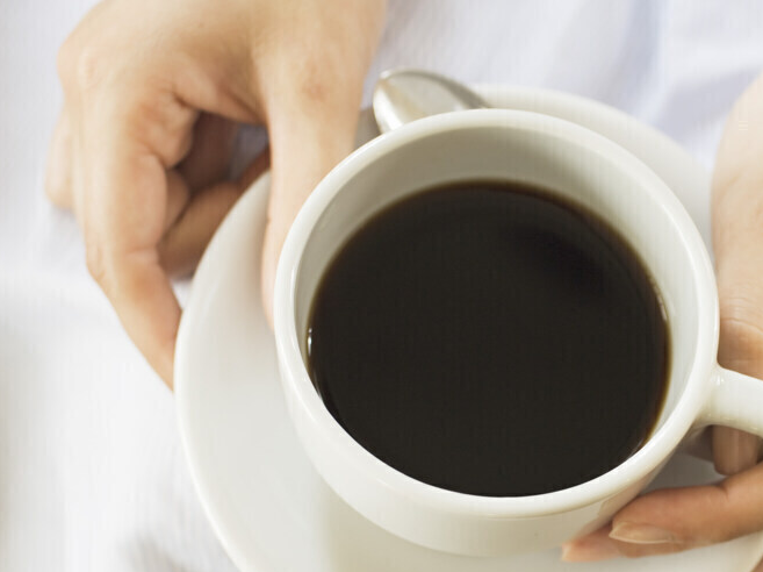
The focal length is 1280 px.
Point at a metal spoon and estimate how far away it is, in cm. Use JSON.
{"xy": [417, 98], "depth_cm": 30.3}
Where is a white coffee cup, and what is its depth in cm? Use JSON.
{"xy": [612, 205], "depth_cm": 29.6}
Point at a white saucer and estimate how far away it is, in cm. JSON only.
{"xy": [384, 567], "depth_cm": 29.6}
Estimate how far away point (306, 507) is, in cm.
29.7
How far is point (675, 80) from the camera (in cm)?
36.9
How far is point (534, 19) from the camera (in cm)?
37.5
